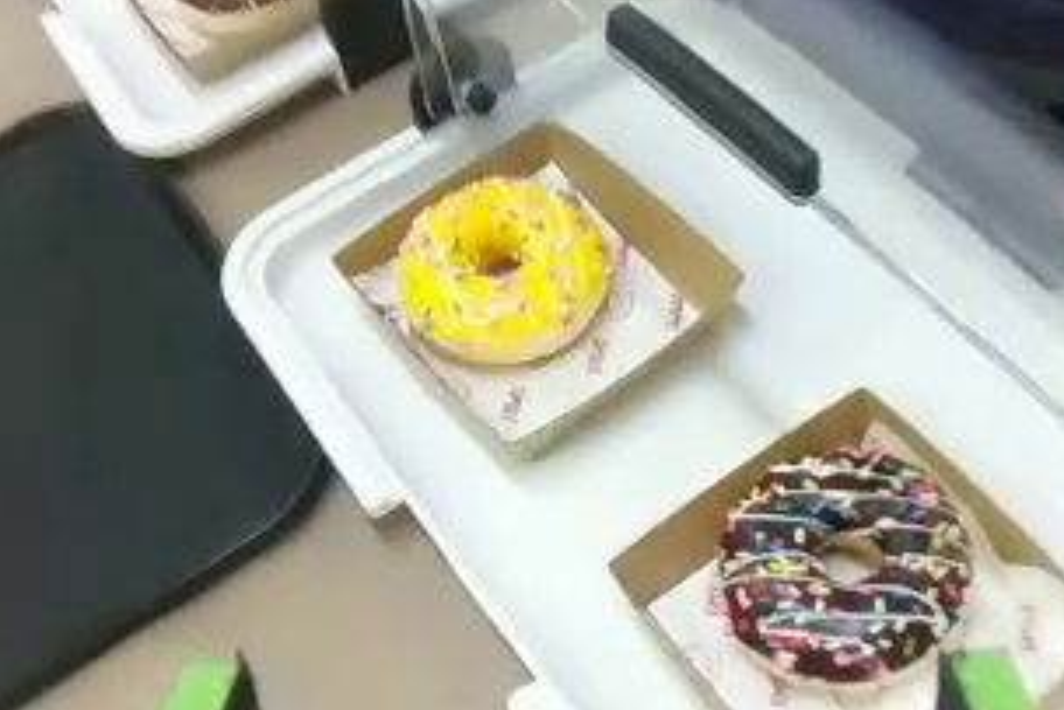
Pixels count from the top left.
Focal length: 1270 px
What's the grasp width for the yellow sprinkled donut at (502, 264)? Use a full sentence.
To fit around the yellow sprinkled donut at (502, 264), the fingers should spread 9.3 cm.
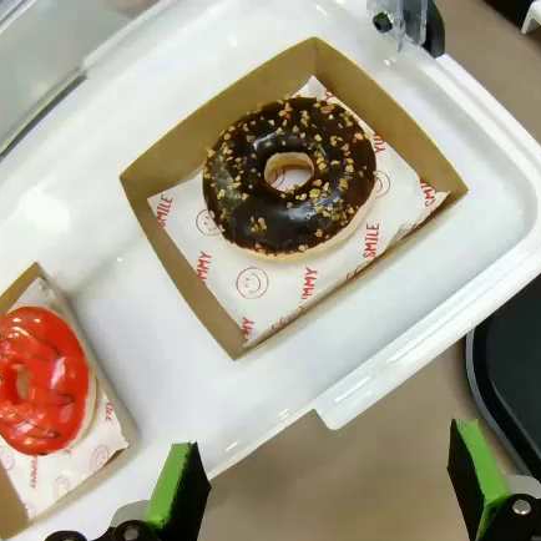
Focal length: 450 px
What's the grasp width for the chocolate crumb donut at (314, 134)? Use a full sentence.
To fit around the chocolate crumb donut at (314, 134), the fingers should spread 8.7 cm.
